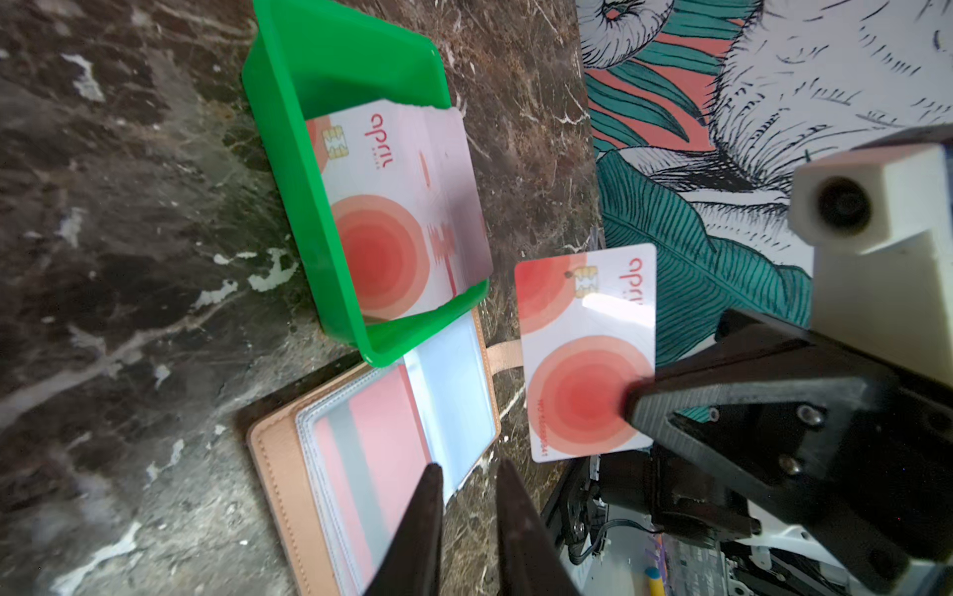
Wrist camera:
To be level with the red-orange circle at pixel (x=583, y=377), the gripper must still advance 3.9 centimeters.
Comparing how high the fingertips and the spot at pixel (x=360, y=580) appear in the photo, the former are higher.
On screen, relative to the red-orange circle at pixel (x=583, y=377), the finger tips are lower.
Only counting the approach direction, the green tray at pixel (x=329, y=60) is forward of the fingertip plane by 11.3 centimeters.
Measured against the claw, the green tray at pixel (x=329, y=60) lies left.
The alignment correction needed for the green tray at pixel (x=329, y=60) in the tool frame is 6.1 centimeters to the left and 10.6 centimeters up.
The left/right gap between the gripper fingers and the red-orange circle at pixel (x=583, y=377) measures 4.6 centimeters to the right.
